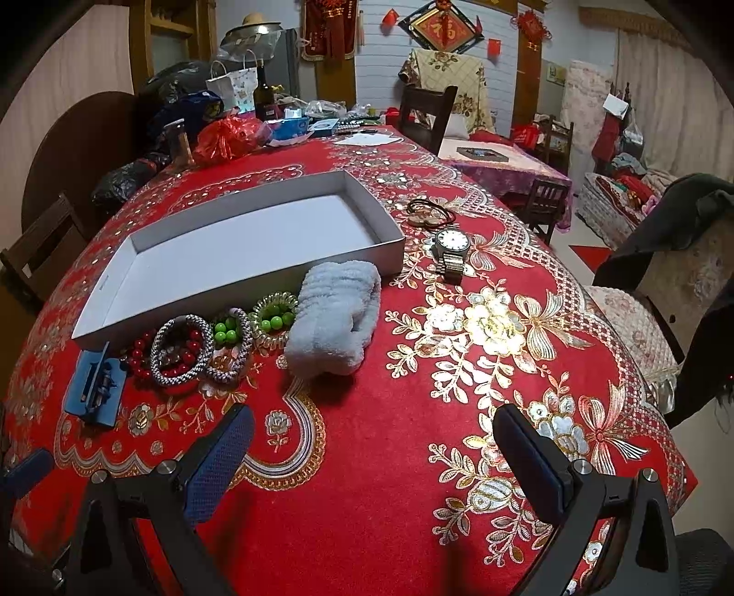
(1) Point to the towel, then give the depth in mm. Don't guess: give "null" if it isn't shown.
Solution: 335,321, 159 millimeters
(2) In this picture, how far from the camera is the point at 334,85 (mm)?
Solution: approx. 1903 millimeters
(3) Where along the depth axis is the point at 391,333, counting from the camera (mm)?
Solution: approx. 200 millimeters
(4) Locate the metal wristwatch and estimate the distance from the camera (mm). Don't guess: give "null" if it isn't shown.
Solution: 452,247, 251 millimeters
